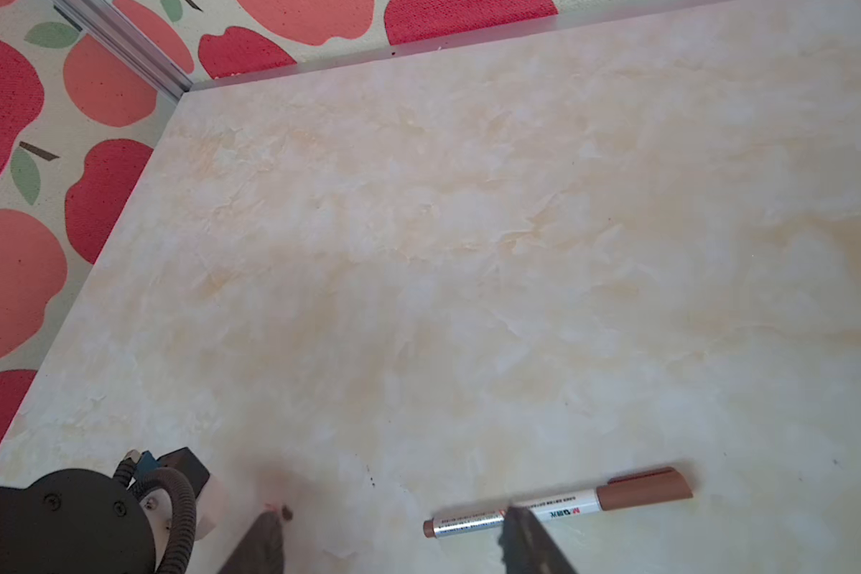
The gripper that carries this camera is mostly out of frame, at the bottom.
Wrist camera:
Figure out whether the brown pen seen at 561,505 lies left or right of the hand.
Right, no doubt.
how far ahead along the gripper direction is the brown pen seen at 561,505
Close to 11.0 cm.
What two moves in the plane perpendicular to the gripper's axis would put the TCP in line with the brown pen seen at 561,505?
You'd move 9.2 cm to the right and 13.5 cm down.
